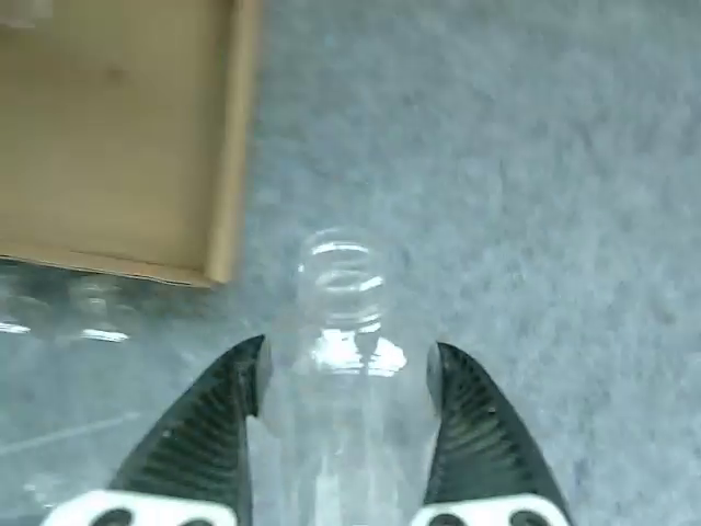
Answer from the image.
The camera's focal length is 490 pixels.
Q1. Tell me the distance from the viewpoint to the spot at pixel (581,111). Give it in cm. No need to be exact.
A1. 27 centimeters

Q2. distance from camera to the spot at pixel (681,182)? Give it in cm. No need to be exact.
A2. 28 centimeters

Q3. how far apart the spot at pixel (188,226) and the spot at pixel (597,362)
Give it in cm. No need to be exact.
A3. 23 centimeters

Q4. I want to know how far the spot at pixel (110,239) is from the camera. Give it in cm. No need to be exact.
A4. 25 centimeters

Q5. Under 10 centimeters from the camera, the spot at pixel (667,336)?
A5. no

